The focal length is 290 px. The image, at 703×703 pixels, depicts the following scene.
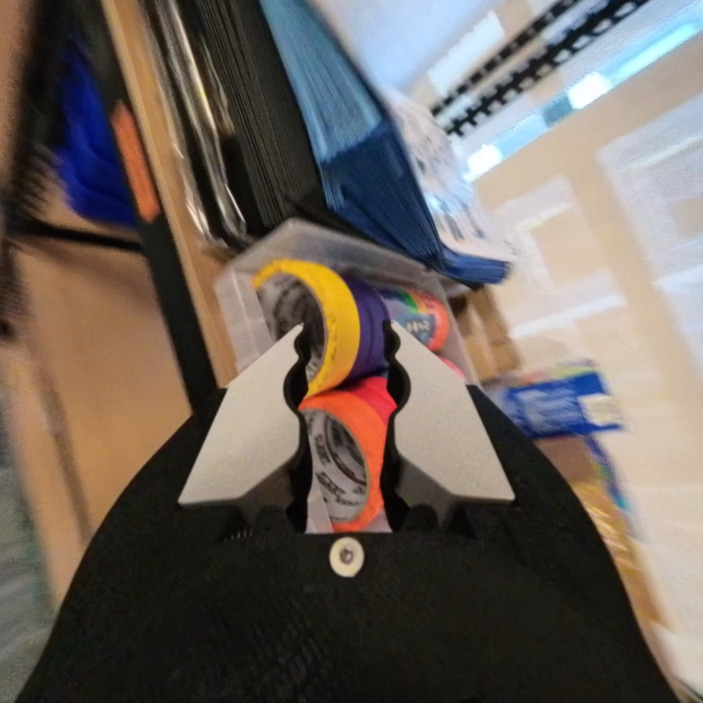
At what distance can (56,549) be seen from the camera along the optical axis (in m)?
0.762

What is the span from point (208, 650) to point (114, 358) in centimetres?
74.2

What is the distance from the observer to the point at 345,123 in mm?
147

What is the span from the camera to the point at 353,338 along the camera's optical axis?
0.198 meters

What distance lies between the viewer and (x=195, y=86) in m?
0.243

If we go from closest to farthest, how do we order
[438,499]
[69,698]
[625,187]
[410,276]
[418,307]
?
[69,698] < [438,499] < [418,307] < [410,276] < [625,187]

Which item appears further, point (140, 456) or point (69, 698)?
point (140, 456)

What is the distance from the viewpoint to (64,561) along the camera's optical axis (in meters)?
0.761

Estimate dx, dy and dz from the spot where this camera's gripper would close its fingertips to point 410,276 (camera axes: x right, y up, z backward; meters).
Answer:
(0.081, 0.086, -0.238)

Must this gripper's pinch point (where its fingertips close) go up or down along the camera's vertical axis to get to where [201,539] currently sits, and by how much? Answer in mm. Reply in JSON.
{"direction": "down", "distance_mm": 49}

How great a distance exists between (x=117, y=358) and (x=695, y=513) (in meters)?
1.130

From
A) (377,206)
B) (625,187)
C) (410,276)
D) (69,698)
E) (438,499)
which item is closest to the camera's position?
(69,698)

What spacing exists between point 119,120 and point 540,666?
0.409m

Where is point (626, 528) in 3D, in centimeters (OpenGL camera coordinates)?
(31.3, -20.1, -33.5)

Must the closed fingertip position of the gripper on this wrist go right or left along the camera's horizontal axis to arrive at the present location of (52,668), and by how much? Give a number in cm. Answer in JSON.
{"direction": "left", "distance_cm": 4.1}

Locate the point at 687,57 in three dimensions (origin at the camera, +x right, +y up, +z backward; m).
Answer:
(0.541, 0.473, -0.475)

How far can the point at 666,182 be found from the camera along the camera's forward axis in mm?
502

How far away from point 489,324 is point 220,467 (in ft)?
1.869

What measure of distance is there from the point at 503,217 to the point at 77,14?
700 millimetres

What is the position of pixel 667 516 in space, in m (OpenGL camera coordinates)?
(0.576, -0.302, -0.538)

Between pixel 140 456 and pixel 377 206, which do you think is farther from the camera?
pixel 140 456

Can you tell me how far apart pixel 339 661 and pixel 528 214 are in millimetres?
763

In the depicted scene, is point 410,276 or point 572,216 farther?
point 572,216

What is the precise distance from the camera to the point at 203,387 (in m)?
0.242

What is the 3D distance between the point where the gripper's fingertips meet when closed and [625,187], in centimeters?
68.4

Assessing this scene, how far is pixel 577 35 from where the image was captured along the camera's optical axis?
20.75 inches

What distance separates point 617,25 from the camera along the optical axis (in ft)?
1.662
